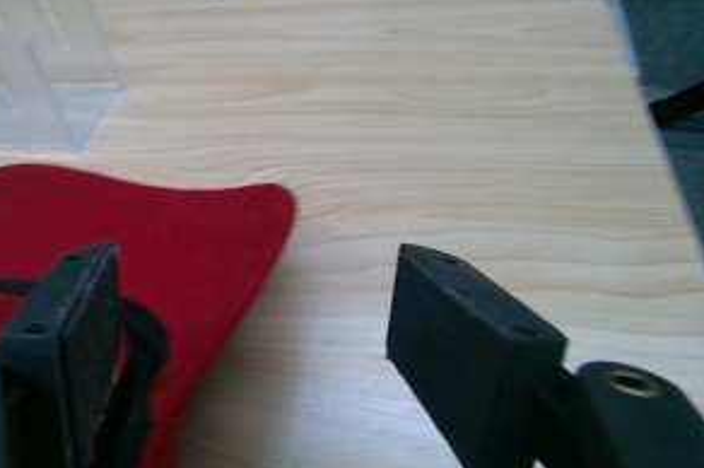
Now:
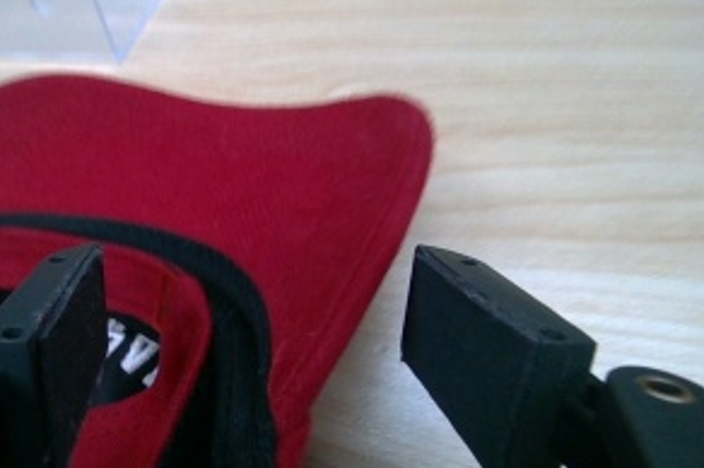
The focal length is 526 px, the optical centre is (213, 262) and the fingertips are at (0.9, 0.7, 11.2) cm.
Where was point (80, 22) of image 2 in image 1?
[45, 118]
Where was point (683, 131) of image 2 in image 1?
[507, 207]
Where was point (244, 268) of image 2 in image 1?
[161, 321]
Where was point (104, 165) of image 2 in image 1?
[62, 237]
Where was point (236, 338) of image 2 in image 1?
[148, 371]
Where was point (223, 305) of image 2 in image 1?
[144, 348]
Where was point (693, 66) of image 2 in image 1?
[518, 157]
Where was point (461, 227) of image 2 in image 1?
[341, 284]
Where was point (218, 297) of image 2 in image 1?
[141, 342]
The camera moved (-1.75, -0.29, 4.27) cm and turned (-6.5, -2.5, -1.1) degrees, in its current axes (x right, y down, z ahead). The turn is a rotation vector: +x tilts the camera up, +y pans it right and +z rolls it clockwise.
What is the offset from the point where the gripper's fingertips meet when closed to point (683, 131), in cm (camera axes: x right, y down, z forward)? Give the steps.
Same point in image 1: (507, 207)
Lens distortion: small
Corrected for the turn = (507, 207) rotated by (6.5, 2.5, 1.1) degrees = (545, 150)
Disparity in x = 545 - 683 = -138 px
Pixels from centre = 545 - 213 = 332 px
Depth = (focal length × move right - pixels from centre × move ahead) / disparity = (526 × (-1.75) - 332 × 4.27) / (-138) = (-920.5 - 1417.64) / (-138) = -2338.14 / (-138) = 16.9 cm
Right of the camera = (x - centre x) × depth / focal length = (683 - 213) × 16.9 / 526 = 15.1 cm
Down from the camera = (y - centre y) × depth / focal length = (131 - 262) × 16.9 / 526 = -4.2 cm
Offset = (right, down, depth) - fingertips = (15.1, -4.2, 16.9) - (0.9, 0.7, 11.2) = (14.2, -4.9, 5.7) cm
If I closed now, would that point be between the fingertips? no
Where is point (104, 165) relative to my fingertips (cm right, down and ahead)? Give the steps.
Same point in image 1: (62, 237)
Lens distortion: small
Corrected for the turn = (62, 237) rotated by (6.5, 2.5, 1.1) degrees = (86, 175)
Disparity in x = 86 - 104 = -18 px
Pixels from centre = 86 - 213 = -127 px
Depth = (focal length × move right - pixels from centre × move ahead) / disparity = (526 × (-1.75) - (-127) × 4.27) / (-18) = (-920.5 - (-542.29)) / (-18) = -378.21 / (-18) = 21.0 cm
Right of the camera = (x - centre x) × depth / focal length = (104 - 213) × 21.0 / 526 = -4.4 cm
Down from the camera = (y - centre y) × depth / focal length = (165 - 262) × 21.0 / 526 = -3.9 cm
Offset = (right, down, depth) - fingertips = (-4.4, -3.9, 21.0) - (0.9, 0.7, 11.2) = (-5.3, -4.6, 9.8) cm
If I closed now, would that point be between the fingertips? no
